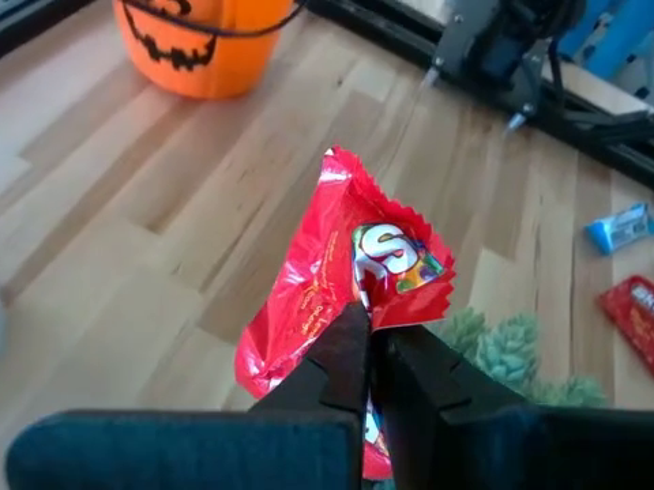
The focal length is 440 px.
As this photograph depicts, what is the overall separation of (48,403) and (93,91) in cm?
23.9

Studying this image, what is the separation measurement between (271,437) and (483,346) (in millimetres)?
158

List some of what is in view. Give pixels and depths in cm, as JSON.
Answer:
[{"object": "shiny red candy packet", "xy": [357, 266], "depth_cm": 10.6}]

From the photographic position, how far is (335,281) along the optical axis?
4.52 inches

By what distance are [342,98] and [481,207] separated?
0.552ft

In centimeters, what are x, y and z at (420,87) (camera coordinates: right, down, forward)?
(10.1, -16.9, 47.4)

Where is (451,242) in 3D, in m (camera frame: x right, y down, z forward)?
(0.105, -0.002, 0.371)

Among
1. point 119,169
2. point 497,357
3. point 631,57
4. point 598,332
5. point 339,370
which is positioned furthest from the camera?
point 631,57

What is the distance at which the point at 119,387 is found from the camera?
0.25 metres

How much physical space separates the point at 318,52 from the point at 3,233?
1.070 feet

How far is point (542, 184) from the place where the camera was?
0.45 metres

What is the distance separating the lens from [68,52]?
0.36 m

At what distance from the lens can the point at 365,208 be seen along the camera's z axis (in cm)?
12.0

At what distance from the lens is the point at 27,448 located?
0.112ft

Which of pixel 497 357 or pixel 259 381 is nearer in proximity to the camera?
pixel 259 381

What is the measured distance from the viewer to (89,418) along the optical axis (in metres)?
0.03

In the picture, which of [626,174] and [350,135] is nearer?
[350,135]

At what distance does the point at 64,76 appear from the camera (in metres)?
0.35
